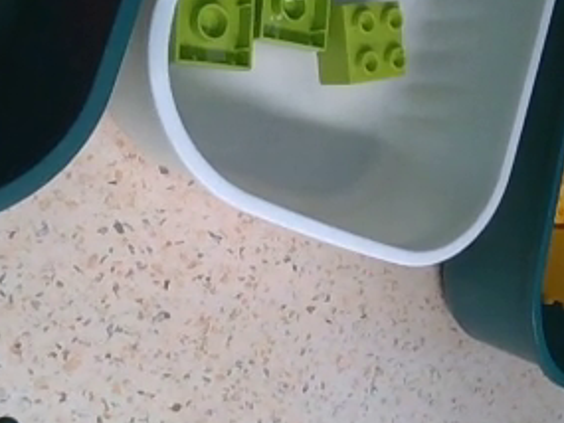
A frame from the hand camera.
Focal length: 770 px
Query: How far away from the viewer does the white tray @ (x=418, y=131) sit?
Result: 33.1 centimetres
Query: Can you tell how far the tabletop @ (x=280, y=358) is from the camera?
Result: 32.5 centimetres
Query: between the surface at (x=432, y=0) and the surface at (x=105, y=291) which is further from camera
Result: The surface at (x=432, y=0)
Query: depth check: the surface at (x=327, y=206) vs the surface at (x=448, y=346), which is farther
Result: The surface at (x=448, y=346)
